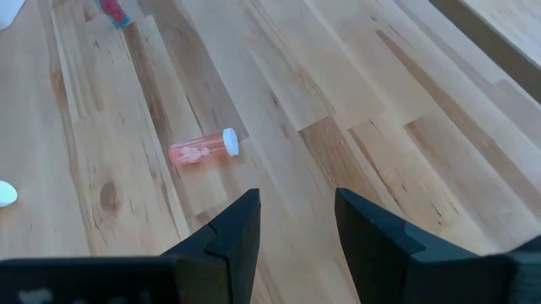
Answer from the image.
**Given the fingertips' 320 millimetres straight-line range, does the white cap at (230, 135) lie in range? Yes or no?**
Yes.

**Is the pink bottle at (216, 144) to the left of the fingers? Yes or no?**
Yes.

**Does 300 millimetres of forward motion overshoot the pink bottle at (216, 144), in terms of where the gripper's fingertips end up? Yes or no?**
Yes.

